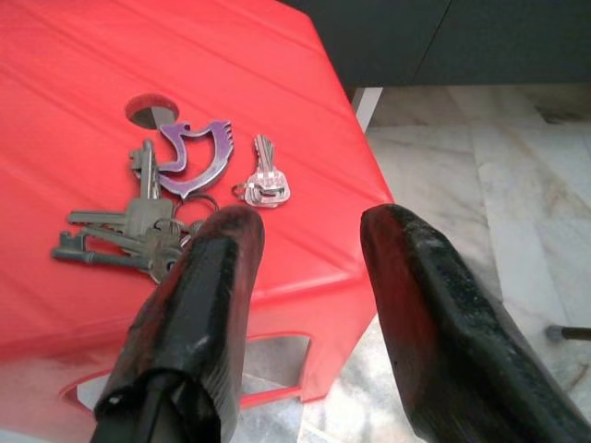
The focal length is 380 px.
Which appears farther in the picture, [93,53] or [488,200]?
[488,200]

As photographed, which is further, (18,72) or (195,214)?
(18,72)

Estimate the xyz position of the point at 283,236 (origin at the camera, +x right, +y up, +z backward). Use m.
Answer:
(-0.004, -0.010, -0.174)

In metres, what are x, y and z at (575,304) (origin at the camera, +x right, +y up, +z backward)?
(0.523, -0.163, -0.677)

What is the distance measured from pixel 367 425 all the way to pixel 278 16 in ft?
1.73

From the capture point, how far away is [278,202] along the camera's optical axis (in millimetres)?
181

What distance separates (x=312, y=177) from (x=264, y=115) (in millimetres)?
49

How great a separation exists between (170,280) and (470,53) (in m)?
0.62

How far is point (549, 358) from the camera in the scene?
0.61m

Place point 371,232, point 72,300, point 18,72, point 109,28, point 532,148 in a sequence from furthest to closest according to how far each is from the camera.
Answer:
point 532,148, point 109,28, point 18,72, point 72,300, point 371,232

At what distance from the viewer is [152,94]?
0.695 feet

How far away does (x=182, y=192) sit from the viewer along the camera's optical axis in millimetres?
178

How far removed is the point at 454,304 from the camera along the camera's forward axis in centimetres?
5.7

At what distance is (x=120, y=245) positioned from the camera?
0.16m

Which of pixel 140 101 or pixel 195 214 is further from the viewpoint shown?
pixel 140 101

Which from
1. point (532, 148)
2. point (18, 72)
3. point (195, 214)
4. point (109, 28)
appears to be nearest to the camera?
point (195, 214)

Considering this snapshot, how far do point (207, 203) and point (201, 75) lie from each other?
0.09 m

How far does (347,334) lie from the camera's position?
0.862ft

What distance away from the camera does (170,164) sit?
18.5cm

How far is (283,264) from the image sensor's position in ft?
0.55

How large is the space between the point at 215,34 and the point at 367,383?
20.16 inches

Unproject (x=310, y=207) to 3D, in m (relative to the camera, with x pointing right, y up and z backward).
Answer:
(0.009, 0.004, -0.184)

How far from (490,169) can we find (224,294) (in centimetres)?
89.7
